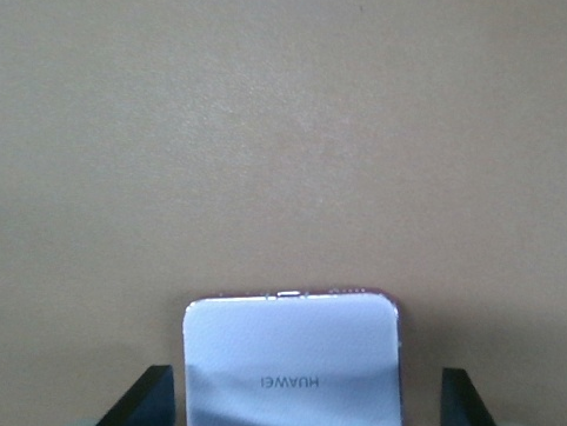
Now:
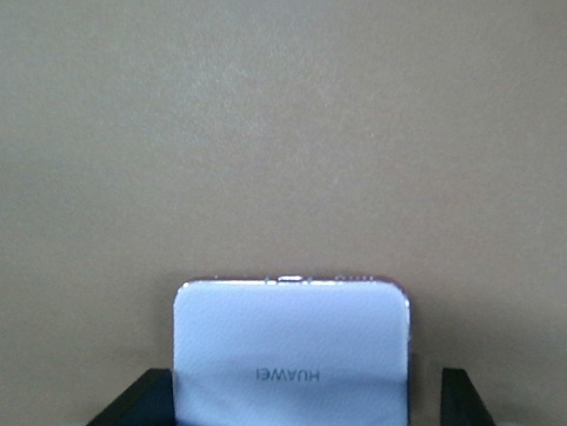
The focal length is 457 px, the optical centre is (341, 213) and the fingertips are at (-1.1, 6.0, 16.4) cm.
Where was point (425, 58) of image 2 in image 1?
[393, 79]
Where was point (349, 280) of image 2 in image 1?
[343, 293]
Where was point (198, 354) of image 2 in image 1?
[207, 366]
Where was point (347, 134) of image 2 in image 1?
[327, 156]
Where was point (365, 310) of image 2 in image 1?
[358, 320]
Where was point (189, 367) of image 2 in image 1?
[200, 378]
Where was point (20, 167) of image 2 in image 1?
[33, 213]
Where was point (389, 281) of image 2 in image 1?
[379, 292]
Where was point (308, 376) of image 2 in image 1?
[308, 383]
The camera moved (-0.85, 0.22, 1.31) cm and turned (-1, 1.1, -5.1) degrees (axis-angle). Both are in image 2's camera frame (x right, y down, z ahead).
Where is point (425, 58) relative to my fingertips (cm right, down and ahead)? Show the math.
Same point in image 1: (393, 79)
Lens distortion: small
With the camera's turn undone = (393, 79) rotated by (1, -1.1, 5.1) degrees = (396, 75)
Disparity in x = 396 - 425 = -29 px
Pixels from centre = 396 - 341 = 55 px
Depth = (focal length * move right - pixels from centre * move ahead) / disparity = (457 * (-0.85) - 55 * 1.31) / (-29) = (-388.45 - 72.05) / (-29) = -460.5 / (-29) = 15.9 cm
Right of the camera = (x - centre x) * depth / focal length = (425 - 341) * 15.9 / 457 = 2.9 cm
Down from the camera = (y - centre y) * depth / focal length = (58 - 213) * 15.9 / 457 = -5.4 cm
From the fingertips = (right, down, depth) - fingertips = (2.9, -5.4, 15.9) - (-1.1, 6.0, 16.4) = (4.0, -11.4, -0.5) cm
Is that point where the fingertips would close? no
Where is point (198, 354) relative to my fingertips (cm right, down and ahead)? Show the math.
Same point in image 1: (207, 366)
Lens distortion: small
With the camera's turn undone = (207, 366) rotated by (1, -1.1, 5.1) degrees = (185, 345)
Disparity in x = 185 - 198 = -13 px
Pixels from centre = 185 - 341 = -156 px
Depth = (focal length * move right - pixels from centre * move ahead) / disparity = (457 * (-0.85) - (-156) * 1.31) / (-13) = (-388.45 - (-204.36)) / (-13) = -184.09 / (-13) = 14.2 cm
Right of the camera = (x - centre x) * depth / focal length = (198 - 341) * 14.2 / 457 = -4.4 cm
Down from the camera = (y - centre y) * depth / focal length = (354 - 213) * 14.2 / 457 = 4.4 cm
From the fingertips = (right, down, depth) - fingertips = (-4.4, 4.4, 14.2) - (-1.1, 6.0, 16.4) = (-3.3, -1.6, -2.2) cm
Is that point where the fingertips would close? no
